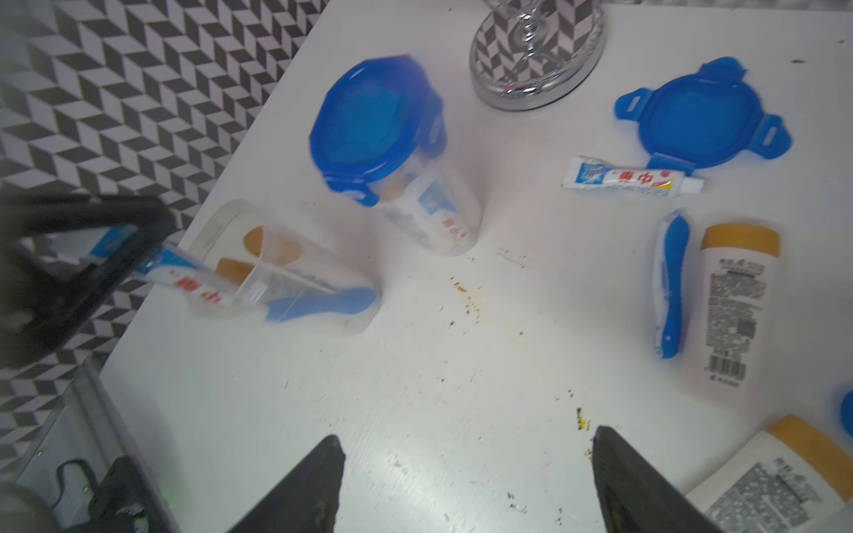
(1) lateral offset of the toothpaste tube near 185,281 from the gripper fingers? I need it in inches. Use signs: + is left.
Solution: +6.5
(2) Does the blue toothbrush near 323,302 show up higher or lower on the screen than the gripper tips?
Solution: higher
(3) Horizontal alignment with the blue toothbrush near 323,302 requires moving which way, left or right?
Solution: left
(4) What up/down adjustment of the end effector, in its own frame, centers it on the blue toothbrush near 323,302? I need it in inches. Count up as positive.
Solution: -1.8
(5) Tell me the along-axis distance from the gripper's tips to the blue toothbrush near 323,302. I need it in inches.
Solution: 6.3
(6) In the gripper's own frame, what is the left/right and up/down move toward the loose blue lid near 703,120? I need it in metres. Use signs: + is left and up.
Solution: -0.212, +0.088
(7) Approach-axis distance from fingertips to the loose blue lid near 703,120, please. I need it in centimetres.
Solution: 22.1
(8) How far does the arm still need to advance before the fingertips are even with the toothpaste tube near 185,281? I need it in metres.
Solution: 0.101
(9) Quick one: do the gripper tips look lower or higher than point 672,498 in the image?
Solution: higher
